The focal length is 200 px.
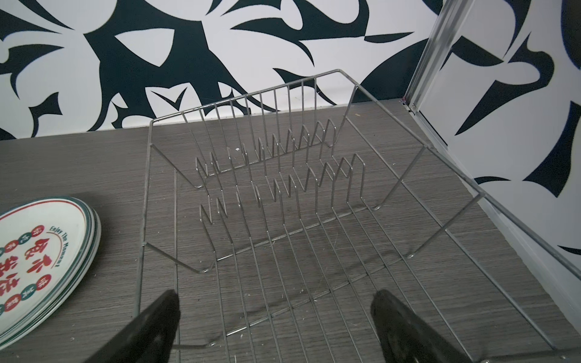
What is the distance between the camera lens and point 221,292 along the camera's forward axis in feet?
0.876

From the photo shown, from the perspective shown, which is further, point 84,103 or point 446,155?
point 84,103

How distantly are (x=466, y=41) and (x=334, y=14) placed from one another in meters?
0.254

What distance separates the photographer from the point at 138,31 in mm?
397

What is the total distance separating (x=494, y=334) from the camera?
0.731 ft

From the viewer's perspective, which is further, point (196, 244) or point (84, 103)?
point (84, 103)

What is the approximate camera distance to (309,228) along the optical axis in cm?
31.1

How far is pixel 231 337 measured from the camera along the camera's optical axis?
0.781ft

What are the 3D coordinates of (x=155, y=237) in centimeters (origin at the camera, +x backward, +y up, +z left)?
(-32.2, -7.8, 19.2)

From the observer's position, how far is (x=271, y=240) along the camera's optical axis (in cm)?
30.1

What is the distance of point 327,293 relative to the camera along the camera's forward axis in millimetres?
256

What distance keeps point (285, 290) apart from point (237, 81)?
427 mm

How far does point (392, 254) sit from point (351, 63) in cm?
39.5

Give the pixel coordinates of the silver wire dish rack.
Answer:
(283, 194)

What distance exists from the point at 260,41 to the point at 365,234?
0.404 m

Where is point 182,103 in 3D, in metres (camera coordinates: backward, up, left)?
(-0.504, 0.188, 0.235)

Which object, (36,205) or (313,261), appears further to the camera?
(36,205)

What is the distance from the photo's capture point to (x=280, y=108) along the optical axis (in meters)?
0.530
